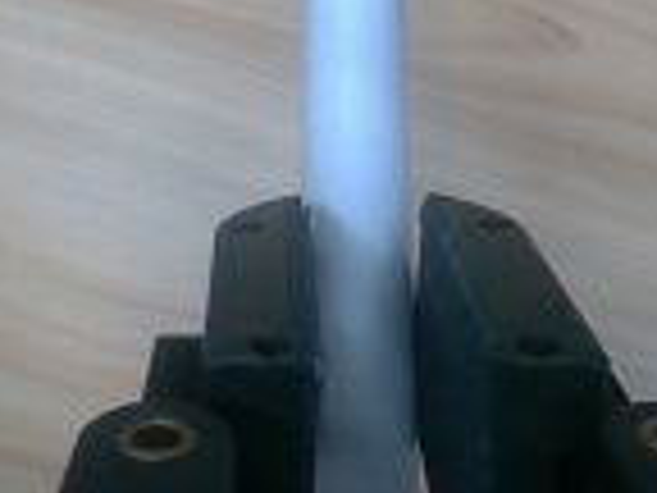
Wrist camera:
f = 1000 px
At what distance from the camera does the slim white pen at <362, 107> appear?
Along the camera's viewing axis, the slim white pen at <362, 107> is 11.5 cm out.
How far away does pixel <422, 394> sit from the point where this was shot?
Pixel <422, 394> has a depth from the camera of 9.8 cm.
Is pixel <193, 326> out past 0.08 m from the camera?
Yes
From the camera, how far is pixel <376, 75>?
Relative to the camera, pixel <376, 75> sits at a depth of 11.7 cm.
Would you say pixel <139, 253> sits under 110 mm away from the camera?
No
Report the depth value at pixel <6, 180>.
From where the picture was taken, pixel <6, 180> is about 17.9 cm away.
